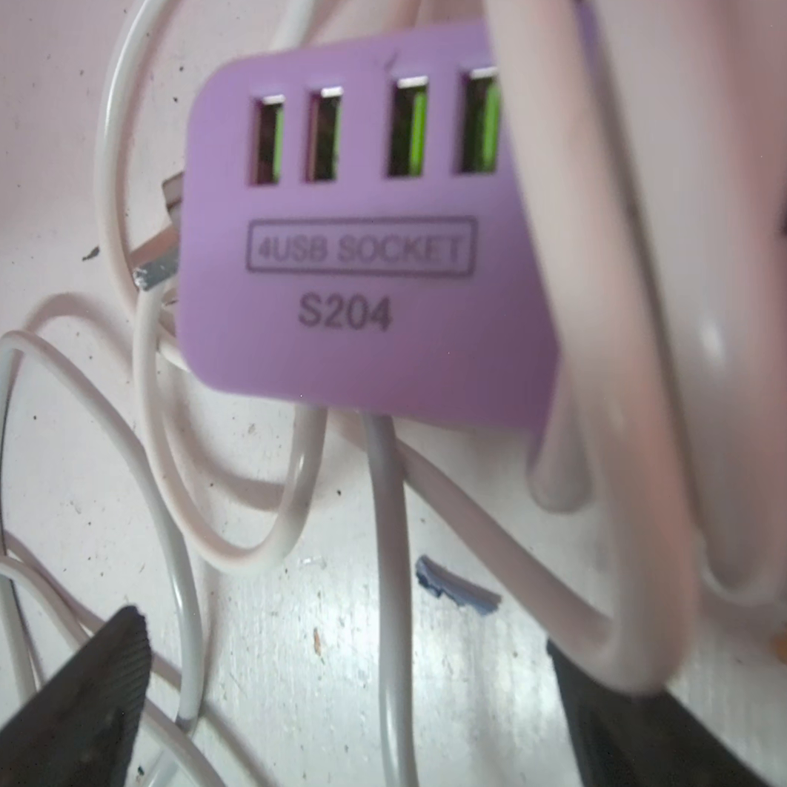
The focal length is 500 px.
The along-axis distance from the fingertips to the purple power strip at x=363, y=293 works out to 5 millimetres.
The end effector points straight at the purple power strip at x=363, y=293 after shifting 2 millimetres right and 63 millimetres up.
